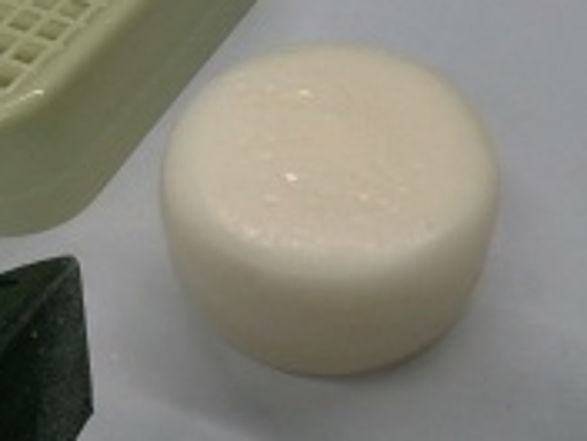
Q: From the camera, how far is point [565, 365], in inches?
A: around 5.7 inches
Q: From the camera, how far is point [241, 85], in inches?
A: around 5.7 inches
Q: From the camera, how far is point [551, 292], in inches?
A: around 6.1 inches
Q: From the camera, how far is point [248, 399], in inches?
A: around 5.6 inches
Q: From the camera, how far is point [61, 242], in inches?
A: around 6.6 inches
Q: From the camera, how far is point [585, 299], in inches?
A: around 6.1 inches
